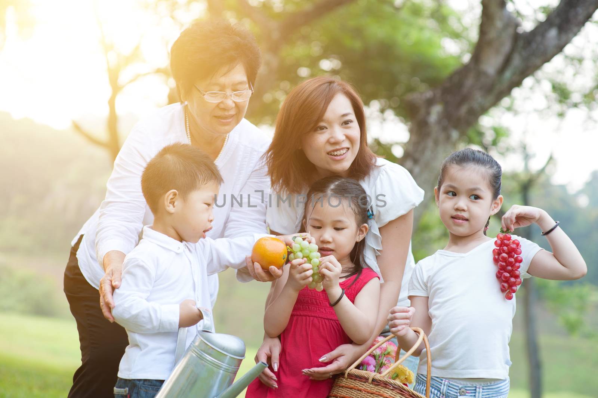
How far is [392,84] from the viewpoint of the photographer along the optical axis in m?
9.21

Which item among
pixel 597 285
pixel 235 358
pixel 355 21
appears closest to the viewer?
pixel 235 358

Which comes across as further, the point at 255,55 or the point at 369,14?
the point at 369,14

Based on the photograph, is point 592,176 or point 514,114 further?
point 592,176

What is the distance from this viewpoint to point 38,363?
10.5 m

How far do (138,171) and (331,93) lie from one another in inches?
39.4

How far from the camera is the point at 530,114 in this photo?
9867mm

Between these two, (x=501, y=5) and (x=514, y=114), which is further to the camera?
(x=514, y=114)

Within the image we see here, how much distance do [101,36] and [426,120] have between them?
5.12 m

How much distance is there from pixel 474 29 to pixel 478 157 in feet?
26.4

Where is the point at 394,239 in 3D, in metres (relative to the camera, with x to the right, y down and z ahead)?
(0.45, 0.19, 2.65)

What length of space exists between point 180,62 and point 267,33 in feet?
13.8

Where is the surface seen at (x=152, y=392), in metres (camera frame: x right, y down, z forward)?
(-0.56, 0.74, 2.16)

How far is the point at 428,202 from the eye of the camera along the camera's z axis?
6.30 metres

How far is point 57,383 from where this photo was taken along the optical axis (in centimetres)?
754

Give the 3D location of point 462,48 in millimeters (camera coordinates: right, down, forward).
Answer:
(2799, -2578, 9586)

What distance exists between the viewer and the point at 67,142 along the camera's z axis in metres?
16.1

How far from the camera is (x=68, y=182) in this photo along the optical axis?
15875 millimetres

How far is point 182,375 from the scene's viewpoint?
1896mm

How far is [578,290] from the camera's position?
1209 cm

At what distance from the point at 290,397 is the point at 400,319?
0.55 metres

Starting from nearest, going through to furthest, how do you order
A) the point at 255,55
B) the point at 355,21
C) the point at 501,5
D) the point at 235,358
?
the point at 235,358, the point at 255,55, the point at 501,5, the point at 355,21

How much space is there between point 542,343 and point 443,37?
53.5ft
